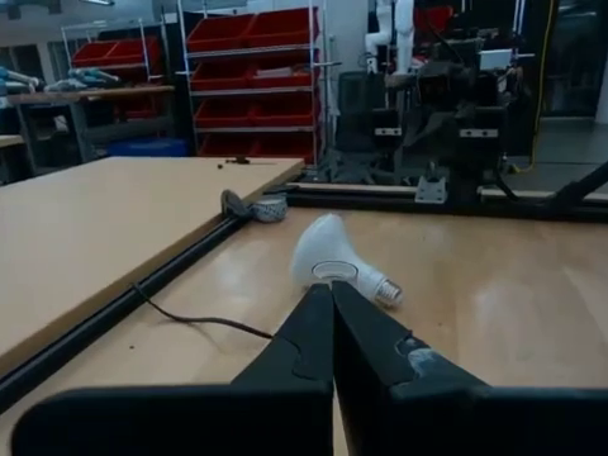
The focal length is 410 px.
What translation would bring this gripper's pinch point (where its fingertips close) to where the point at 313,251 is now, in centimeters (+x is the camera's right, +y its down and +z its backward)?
(0.3, 0.6, -34.8)

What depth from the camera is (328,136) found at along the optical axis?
3644 mm

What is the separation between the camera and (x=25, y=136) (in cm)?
307.8

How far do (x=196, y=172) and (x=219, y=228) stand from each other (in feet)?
1.677

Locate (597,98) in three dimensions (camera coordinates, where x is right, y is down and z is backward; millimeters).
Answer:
(3445, -1526, -4869)

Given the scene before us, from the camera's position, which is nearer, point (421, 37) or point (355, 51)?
point (421, 37)

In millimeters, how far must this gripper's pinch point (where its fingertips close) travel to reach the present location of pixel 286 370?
48

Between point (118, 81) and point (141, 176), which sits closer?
point (141, 176)

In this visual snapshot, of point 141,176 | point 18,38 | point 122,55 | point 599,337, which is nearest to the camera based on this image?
point 599,337

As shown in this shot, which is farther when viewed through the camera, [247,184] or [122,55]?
[122,55]

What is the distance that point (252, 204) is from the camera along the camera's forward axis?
2.434 feet

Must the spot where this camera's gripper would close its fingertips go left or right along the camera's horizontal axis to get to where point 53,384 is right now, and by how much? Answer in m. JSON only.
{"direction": "left", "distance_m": 0.223}

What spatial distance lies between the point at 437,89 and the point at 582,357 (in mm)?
369

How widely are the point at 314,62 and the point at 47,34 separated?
370.7cm

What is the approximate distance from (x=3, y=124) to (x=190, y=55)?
5.049 ft

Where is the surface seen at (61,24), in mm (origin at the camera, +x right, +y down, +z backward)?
(-2881, -2412, -4765)

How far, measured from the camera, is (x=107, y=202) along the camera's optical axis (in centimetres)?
86.2

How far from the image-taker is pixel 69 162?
333.0 cm

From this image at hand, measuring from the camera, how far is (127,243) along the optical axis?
636mm

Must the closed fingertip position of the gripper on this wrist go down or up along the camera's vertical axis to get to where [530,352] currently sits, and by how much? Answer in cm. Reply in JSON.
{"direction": "down", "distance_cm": 9.2}

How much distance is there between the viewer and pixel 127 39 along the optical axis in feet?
13.445

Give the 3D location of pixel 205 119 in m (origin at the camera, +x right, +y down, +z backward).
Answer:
(-0.852, -0.936, -3.531)

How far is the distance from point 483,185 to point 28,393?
0.708m

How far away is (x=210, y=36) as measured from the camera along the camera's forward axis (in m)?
3.365

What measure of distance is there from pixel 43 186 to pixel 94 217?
375mm

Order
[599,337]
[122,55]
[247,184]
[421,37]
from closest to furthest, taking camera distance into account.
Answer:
[599,337]
[247,184]
[421,37]
[122,55]

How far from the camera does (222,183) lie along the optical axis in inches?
38.78
